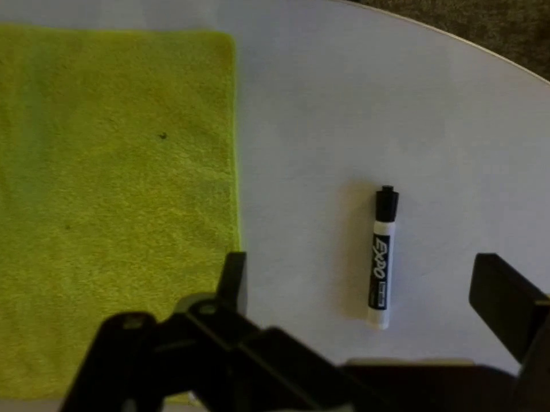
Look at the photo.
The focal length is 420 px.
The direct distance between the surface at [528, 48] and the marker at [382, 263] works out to 100.7 cm.
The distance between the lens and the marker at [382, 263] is 35.5 cm.
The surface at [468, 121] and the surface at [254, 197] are 18.5 cm apart.
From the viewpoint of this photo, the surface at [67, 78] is 32.9 cm away.
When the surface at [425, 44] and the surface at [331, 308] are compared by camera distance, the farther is the surface at [331, 308].
